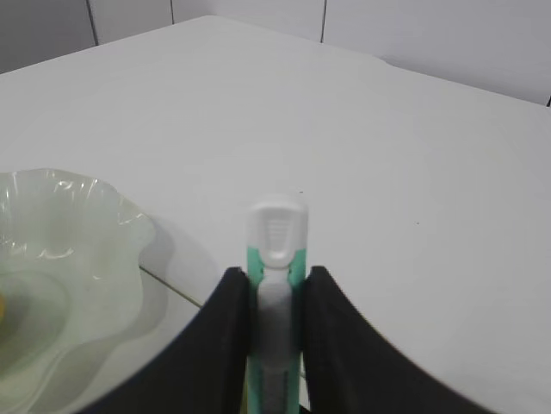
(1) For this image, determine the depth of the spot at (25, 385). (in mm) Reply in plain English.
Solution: In this image, the depth of the spot at (25, 385) is roughly 261 mm.
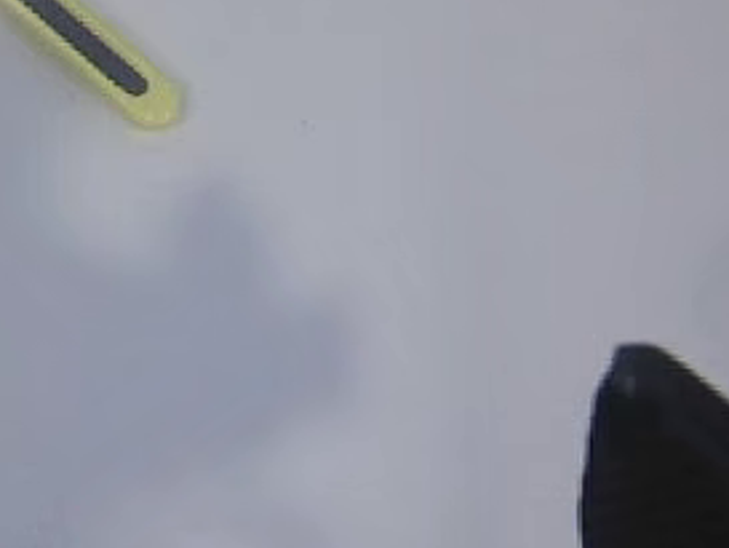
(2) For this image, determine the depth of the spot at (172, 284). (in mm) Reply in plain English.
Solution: In this image, the depth of the spot at (172, 284) is roughly 332 mm.
